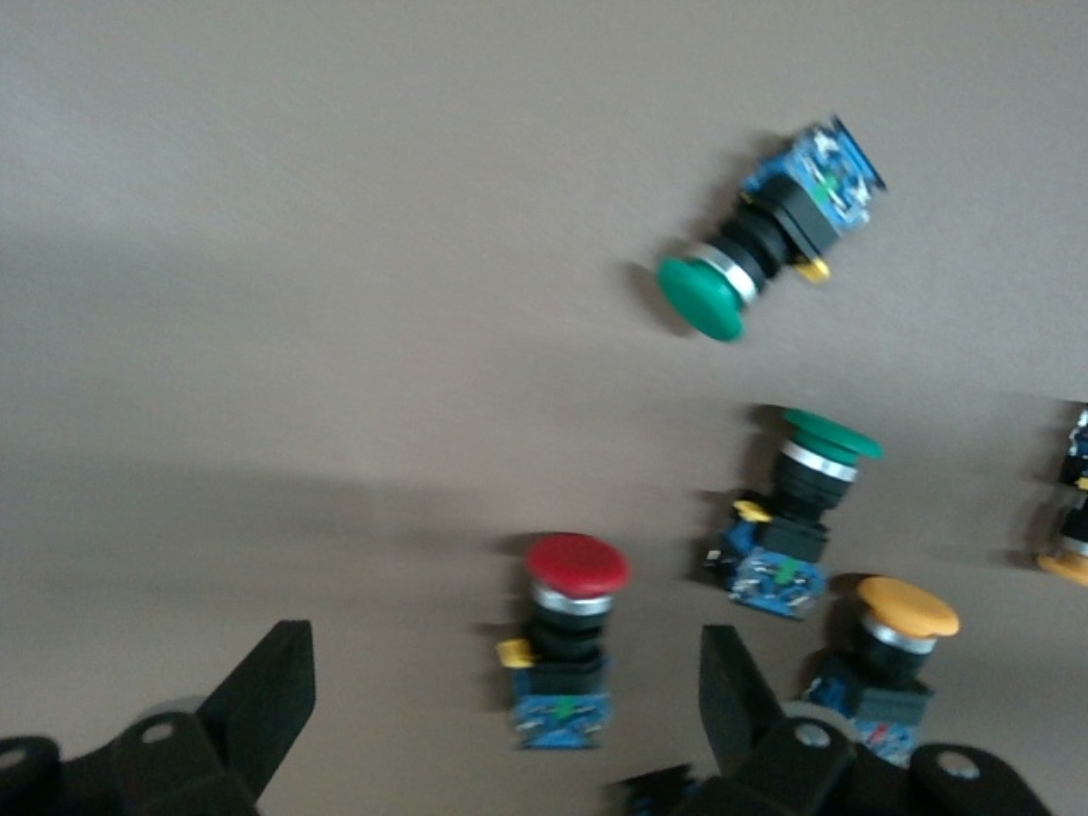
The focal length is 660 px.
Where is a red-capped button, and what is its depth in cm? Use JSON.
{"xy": [575, 565], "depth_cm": 24.2}
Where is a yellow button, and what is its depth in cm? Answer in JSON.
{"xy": [905, 607], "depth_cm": 26.6}
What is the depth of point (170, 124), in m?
0.21
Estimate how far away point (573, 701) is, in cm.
24.7
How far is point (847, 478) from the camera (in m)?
0.24
